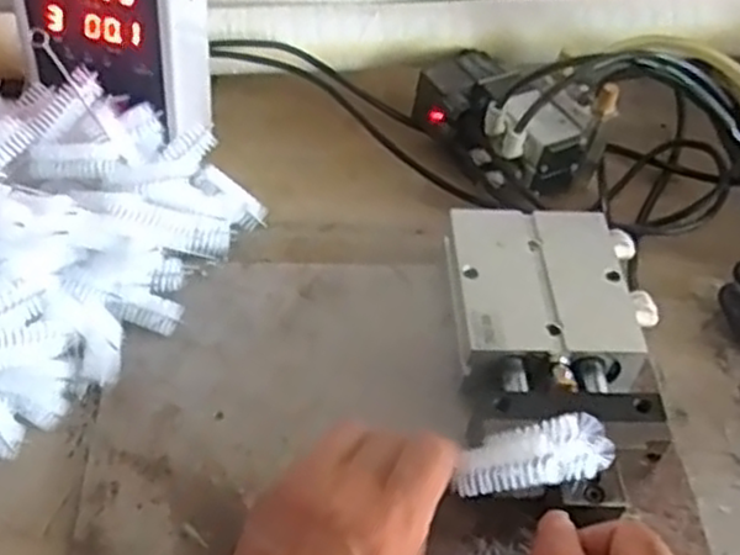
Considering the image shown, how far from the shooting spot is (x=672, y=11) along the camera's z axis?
2.122ft

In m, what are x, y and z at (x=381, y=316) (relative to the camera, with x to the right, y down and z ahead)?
(0.007, 0.024, 0.524)

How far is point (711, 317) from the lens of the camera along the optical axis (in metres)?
0.56

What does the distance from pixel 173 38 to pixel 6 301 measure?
19.8 cm

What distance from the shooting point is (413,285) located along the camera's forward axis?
54.4cm

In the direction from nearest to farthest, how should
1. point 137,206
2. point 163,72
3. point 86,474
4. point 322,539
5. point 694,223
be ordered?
1. point 322,539
2. point 86,474
3. point 137,206
4. point 163,72
5. point 694,223

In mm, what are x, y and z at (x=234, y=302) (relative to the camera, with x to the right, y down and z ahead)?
(-83, 15, 526)

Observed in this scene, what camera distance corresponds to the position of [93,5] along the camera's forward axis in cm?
52.2

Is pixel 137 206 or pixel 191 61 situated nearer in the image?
pixel 137 206

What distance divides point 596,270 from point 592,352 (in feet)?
0.20

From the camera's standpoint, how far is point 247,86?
2.309 ft

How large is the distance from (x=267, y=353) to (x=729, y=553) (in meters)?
0.27

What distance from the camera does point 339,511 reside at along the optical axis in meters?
0.35

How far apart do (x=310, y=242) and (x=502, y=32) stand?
0.740 ft

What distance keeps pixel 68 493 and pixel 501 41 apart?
1.452 feet

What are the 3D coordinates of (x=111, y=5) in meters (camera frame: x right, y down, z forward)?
(-0.158, -0.166, 0.520)

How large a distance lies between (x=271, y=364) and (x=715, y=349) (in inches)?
10.84

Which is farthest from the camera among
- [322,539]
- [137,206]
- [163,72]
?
[163,72]

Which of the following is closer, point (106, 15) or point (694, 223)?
point (106, 15)

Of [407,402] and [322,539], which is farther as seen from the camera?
[407,402]

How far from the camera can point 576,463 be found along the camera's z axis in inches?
15.84

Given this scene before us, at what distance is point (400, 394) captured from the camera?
48.8 centimetres

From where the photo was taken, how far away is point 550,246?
1.734 ft
